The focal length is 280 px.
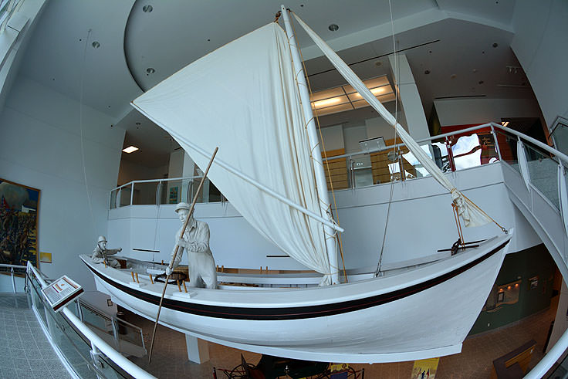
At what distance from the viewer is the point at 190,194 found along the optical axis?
24.4 feet

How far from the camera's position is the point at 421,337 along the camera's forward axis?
2.40m

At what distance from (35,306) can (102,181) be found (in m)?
7.25

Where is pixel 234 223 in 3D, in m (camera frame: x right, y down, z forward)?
(-1.19, 0.81, 6.60)

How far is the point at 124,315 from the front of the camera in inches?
360

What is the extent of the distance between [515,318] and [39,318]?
8.82 m

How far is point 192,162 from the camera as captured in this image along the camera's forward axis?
10211 mm

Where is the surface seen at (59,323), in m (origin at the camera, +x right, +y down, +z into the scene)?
(-1.82, 1.08, 2.23)

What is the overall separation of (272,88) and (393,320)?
311cm

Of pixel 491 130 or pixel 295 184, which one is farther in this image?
pixel 491 130

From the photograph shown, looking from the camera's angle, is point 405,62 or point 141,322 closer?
point 405,62

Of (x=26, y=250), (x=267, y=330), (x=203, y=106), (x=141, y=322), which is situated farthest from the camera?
(x=141, y=322)

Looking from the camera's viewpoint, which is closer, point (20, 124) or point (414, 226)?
point (414, 226)

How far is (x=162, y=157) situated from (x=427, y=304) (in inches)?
589

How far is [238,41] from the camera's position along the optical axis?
4.20 metres

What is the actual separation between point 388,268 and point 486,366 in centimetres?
340

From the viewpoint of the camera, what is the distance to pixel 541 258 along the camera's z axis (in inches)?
249

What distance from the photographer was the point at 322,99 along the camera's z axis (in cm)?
1001

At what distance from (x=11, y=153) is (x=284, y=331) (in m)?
9.44

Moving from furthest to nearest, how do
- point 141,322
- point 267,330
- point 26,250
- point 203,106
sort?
1. point 141,322
2. point 26,250
3. point 203,106
4. point 267,330

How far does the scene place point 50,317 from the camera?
247 cm

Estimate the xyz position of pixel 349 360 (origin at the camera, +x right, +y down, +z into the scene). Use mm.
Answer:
(577, 1515, 2436)

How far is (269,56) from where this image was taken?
12.8 ft
